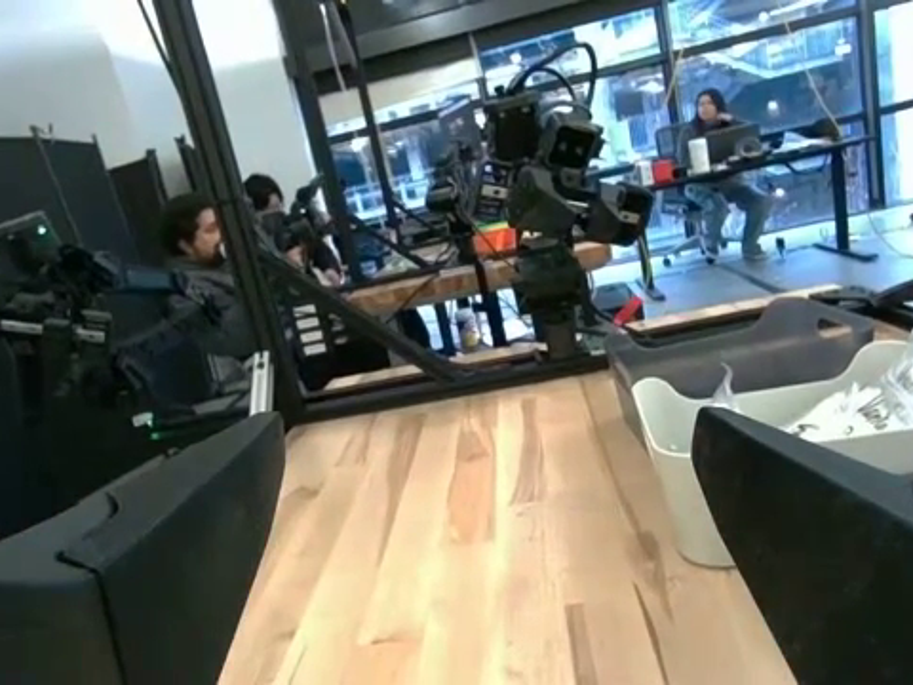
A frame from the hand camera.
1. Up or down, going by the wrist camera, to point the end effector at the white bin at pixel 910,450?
Down
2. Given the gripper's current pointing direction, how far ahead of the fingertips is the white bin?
~0.193 metres
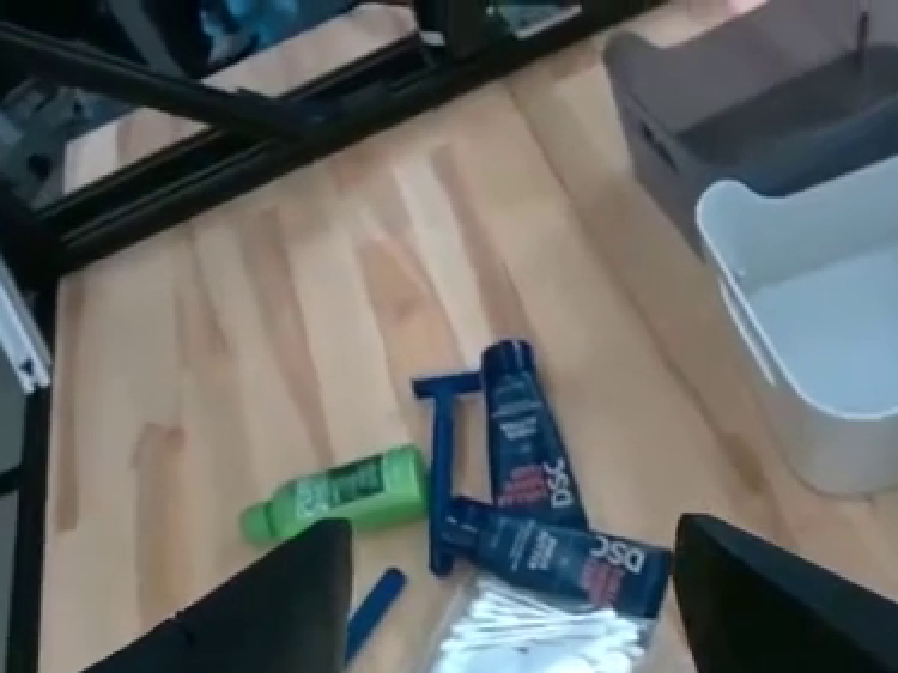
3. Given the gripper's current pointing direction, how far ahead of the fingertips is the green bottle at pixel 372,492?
~0.254 metres
